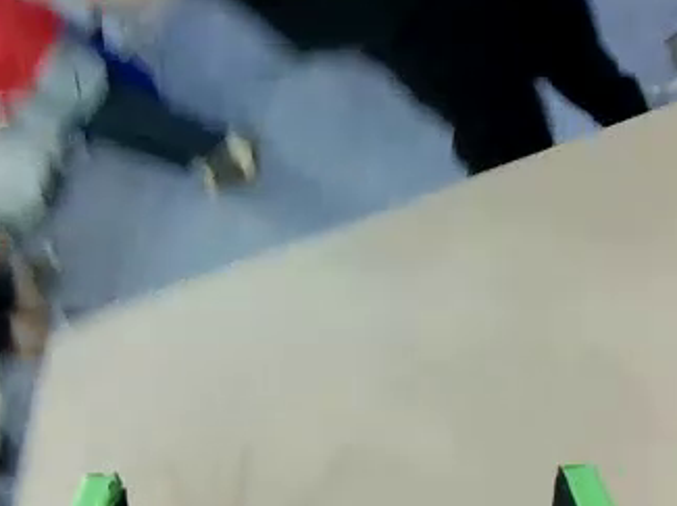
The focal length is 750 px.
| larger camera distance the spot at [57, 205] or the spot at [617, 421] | The spot at [57, 205]. |
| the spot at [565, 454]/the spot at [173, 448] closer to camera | The spot at [565, 454]. |
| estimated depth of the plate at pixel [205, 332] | Not in this picture. |
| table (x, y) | [519, 338] |
